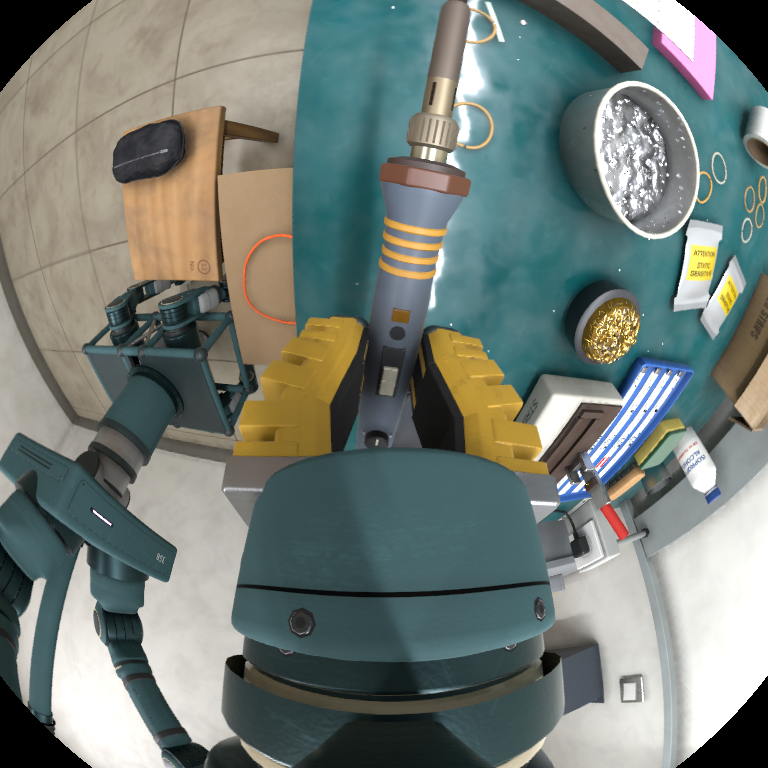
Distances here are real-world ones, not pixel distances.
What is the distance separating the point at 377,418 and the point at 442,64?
0.139 m

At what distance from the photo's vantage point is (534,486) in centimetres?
6.1

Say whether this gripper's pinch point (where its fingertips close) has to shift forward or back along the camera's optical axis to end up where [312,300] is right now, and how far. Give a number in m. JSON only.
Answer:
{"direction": "forward", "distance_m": 0.089}

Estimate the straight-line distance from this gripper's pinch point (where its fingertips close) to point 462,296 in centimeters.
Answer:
11.7

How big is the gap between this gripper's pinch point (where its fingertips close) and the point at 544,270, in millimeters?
157

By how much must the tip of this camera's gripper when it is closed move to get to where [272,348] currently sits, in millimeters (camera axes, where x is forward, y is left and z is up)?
(513, 259, 75)

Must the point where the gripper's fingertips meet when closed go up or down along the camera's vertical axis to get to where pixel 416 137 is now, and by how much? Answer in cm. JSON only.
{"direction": "up", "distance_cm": 6.2}

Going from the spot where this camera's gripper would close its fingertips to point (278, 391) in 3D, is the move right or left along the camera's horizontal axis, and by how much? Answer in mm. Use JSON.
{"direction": "left", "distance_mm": 33}

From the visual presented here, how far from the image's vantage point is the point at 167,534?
1138 mm

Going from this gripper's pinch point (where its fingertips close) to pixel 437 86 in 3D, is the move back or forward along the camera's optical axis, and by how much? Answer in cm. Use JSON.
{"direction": "back", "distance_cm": 6.9}

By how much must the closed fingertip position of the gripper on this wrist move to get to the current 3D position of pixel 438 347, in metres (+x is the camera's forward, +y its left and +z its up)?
(-0.014, -0.017, 0.007)

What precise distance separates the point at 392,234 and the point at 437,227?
0.046ft

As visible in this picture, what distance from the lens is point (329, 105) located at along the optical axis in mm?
115

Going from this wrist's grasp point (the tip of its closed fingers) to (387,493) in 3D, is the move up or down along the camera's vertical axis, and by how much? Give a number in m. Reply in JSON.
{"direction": "down", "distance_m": 0.023}

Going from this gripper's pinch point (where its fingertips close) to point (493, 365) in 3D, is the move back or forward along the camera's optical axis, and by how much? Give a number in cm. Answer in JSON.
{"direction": "back", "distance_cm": 2.0}

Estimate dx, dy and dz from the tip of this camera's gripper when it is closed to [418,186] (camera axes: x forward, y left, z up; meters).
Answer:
(-0.053, -0.006, 0.046)

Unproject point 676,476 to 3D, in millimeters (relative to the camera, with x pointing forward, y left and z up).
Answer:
(399, -671, -212)

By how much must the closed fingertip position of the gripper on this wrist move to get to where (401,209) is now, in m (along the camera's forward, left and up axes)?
(-0.045, -0.002, 0.043)

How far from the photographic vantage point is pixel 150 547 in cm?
39.5
